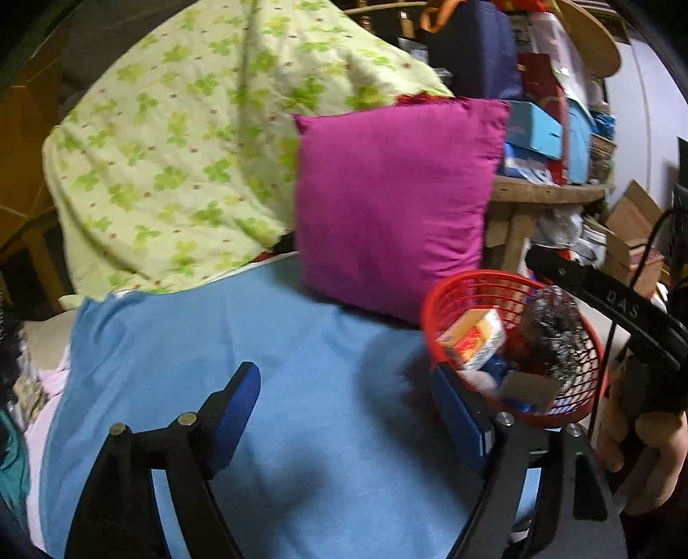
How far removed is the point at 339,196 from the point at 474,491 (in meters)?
0.443

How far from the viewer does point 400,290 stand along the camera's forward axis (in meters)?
0.390

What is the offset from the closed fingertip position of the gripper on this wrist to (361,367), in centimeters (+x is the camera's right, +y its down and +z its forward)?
(2.7, 7.4, 26.0)

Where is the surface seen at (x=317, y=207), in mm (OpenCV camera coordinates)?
(-43, -148, 423)

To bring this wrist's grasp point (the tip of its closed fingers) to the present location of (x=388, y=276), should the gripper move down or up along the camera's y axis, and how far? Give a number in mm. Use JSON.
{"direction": "up", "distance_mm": 63}

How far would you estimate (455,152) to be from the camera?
0.910 ft

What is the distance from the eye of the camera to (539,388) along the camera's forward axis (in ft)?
0.563

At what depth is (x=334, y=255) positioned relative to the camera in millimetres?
438

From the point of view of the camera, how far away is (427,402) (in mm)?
323

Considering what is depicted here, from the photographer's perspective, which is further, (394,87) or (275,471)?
(394,87)

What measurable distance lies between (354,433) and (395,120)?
1.414 feet

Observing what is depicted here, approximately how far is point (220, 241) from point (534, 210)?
3.084 ft

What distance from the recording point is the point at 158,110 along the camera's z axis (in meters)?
0.605

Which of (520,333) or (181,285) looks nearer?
(520,333)

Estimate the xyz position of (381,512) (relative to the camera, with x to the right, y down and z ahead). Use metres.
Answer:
(0.040, 0.230, 0.209)

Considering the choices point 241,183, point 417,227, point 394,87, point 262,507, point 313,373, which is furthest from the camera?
point 241,183

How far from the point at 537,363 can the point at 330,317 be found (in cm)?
35.1

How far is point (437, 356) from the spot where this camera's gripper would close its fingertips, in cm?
12.0

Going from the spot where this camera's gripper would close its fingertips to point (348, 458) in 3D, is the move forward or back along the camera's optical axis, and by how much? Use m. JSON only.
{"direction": "forward", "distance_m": 0.137}

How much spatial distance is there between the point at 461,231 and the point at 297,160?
1.067 feet

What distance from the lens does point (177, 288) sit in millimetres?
705

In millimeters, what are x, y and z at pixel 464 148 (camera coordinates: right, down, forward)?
(152, -186, 271)

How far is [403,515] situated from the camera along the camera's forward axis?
20.2cm

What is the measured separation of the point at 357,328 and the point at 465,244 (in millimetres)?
234

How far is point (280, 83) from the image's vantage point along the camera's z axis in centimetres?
54.6

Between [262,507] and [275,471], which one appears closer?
[262,507]

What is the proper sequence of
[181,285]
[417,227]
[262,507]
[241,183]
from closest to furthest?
[262,507]
[417,227]
[181,285]
[241,183]
